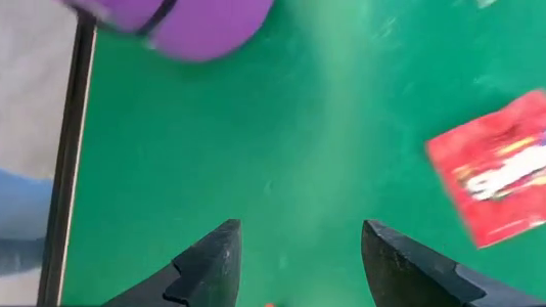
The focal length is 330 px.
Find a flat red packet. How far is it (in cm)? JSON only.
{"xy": [515, 179], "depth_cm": 19.8}
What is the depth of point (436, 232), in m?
0.211
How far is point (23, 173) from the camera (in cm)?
137.2
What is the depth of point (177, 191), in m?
0.258
